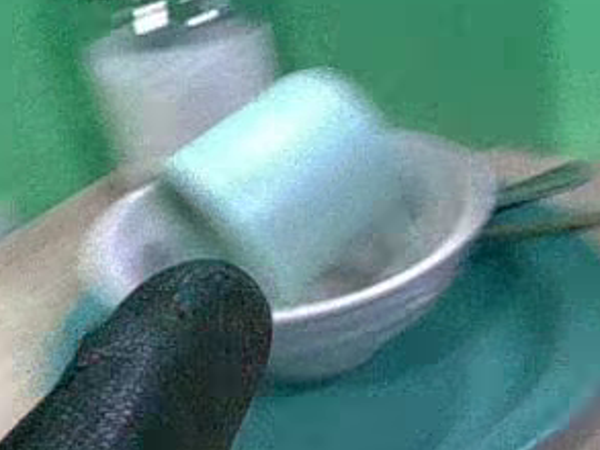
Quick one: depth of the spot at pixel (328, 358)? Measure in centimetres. ~30.9 centimetres
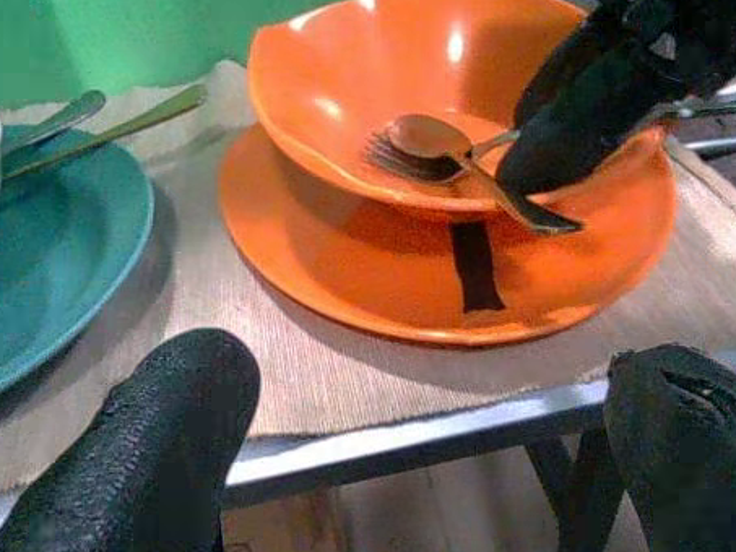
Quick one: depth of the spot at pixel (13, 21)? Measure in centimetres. ~41.4 centimetres
